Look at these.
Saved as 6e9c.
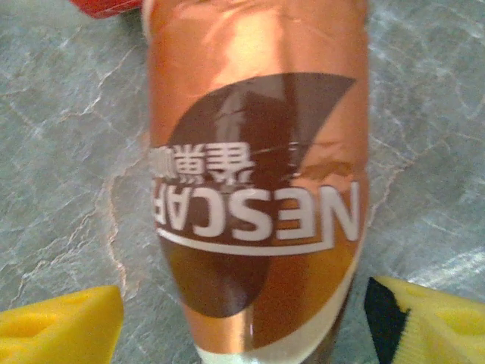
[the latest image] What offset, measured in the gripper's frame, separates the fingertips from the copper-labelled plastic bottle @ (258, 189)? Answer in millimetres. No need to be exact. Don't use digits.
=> Three millimetres to the right, forty-eight millimetres up, twenty-two millimetres back
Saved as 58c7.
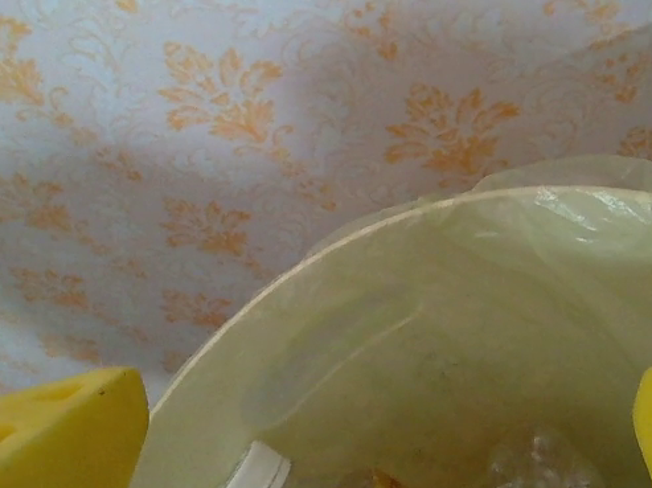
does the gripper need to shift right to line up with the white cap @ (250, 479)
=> No
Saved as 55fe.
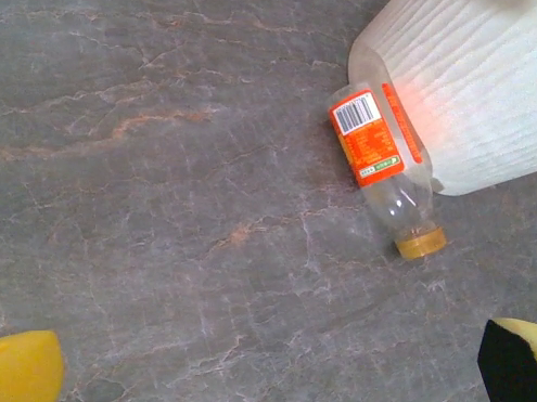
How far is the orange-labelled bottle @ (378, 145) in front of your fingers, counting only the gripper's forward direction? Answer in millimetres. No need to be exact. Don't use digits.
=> Two hundred sixty-two millimetres
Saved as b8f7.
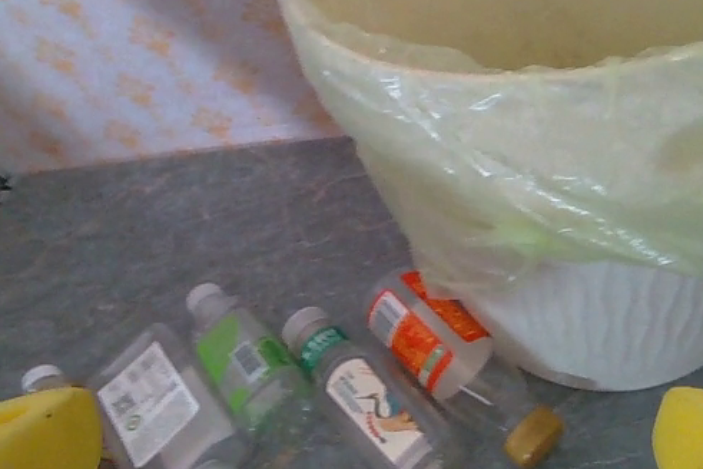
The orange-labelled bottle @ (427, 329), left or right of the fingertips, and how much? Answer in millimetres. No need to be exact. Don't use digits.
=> Thirty-five millimetres to the right
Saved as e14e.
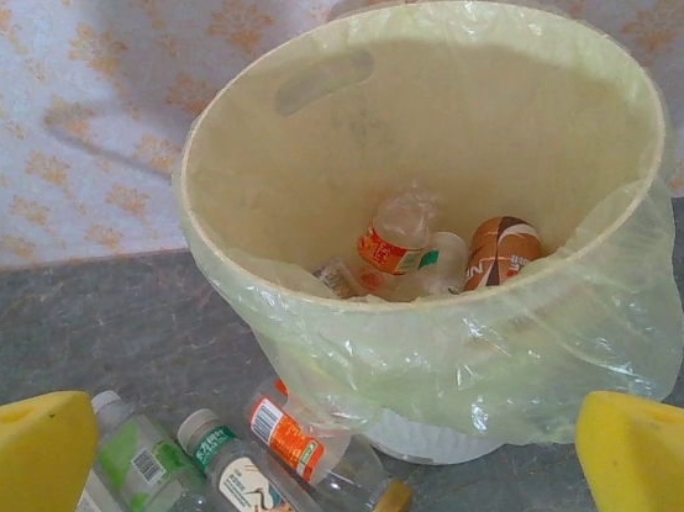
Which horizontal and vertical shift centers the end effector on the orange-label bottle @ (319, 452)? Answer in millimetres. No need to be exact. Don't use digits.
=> Thirteen millimetres to the left, two hundred sixty-five millimetres down
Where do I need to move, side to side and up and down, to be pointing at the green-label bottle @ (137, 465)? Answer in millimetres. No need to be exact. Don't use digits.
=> One hundred seventy-three millimetres to the left, two hundred ninety-three millimetres down
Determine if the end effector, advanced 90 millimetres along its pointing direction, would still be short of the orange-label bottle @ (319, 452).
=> Yes
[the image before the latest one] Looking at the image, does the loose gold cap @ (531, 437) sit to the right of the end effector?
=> Yes
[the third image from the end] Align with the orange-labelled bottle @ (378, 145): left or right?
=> Right
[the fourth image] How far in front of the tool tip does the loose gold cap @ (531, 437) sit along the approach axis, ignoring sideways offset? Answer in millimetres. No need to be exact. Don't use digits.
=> One hundred seventy-five millimetres
